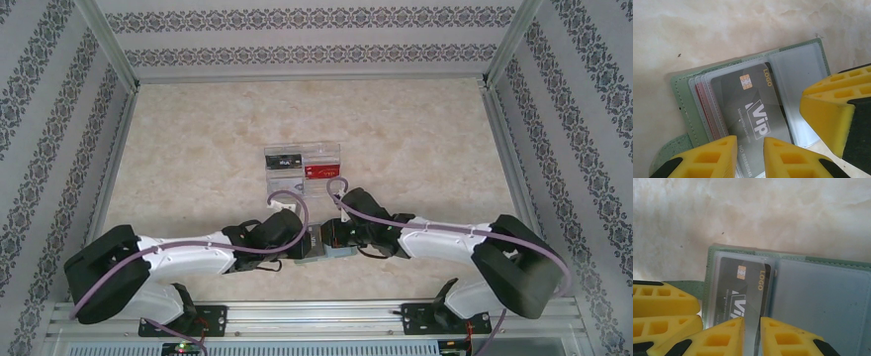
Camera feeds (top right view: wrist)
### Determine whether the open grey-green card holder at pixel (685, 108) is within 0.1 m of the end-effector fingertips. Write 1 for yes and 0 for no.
1

